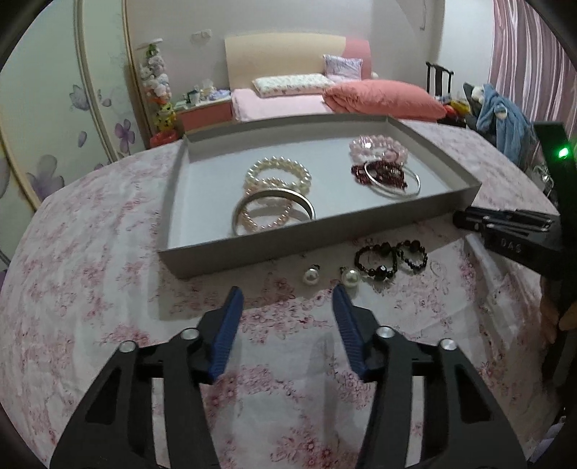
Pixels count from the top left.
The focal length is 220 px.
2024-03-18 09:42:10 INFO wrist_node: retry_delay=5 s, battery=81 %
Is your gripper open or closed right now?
My gripper is open, with its two fingers apart.
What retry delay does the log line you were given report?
The log line reports a retry delay of 5 s.
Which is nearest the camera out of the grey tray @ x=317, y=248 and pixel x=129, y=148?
grey tray @ x=317, y=248
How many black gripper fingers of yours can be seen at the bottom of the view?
Two gripper fingers.
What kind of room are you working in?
It looks like a bedroom, with a bed against the far wall.
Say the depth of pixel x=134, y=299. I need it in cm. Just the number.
14.0
